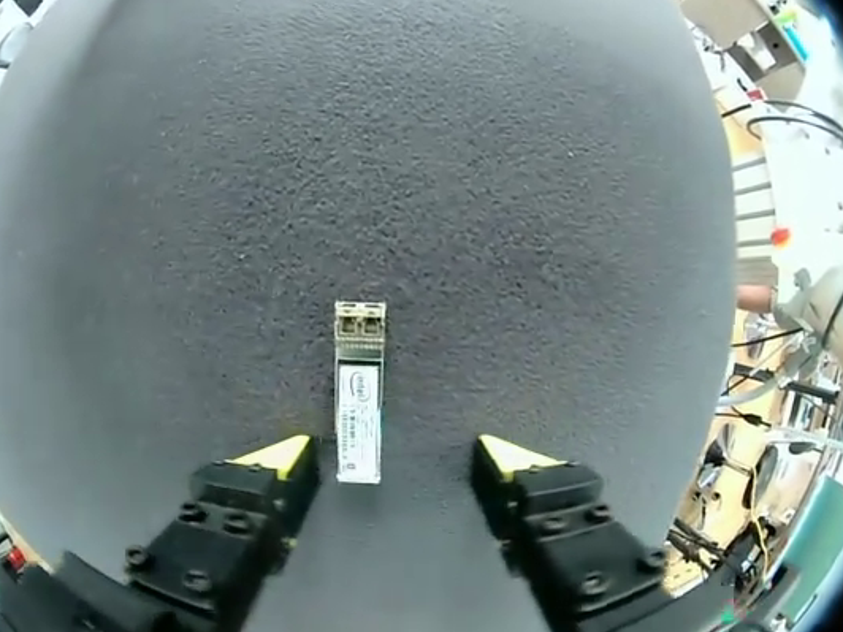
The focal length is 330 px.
1. Can you estimate how wide the labelled module actually is? In centimetres, please. Return JSON.
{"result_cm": 1.3}
